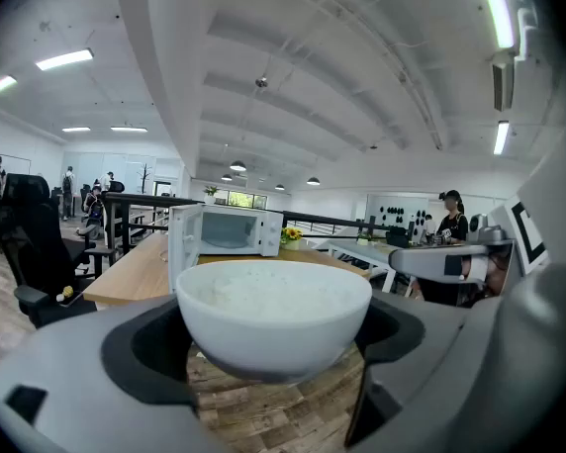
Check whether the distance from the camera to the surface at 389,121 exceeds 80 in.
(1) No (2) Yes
2
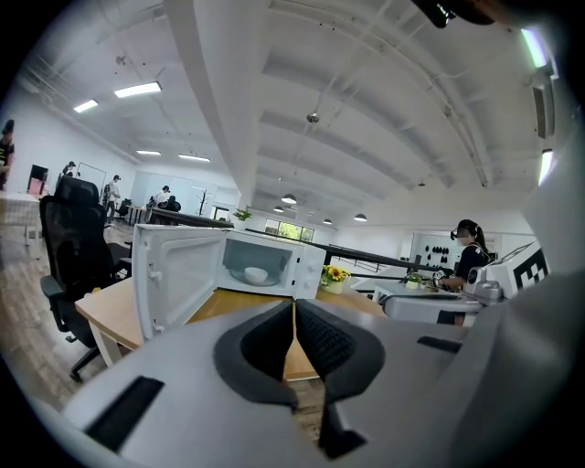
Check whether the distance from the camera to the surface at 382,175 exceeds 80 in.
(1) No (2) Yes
2
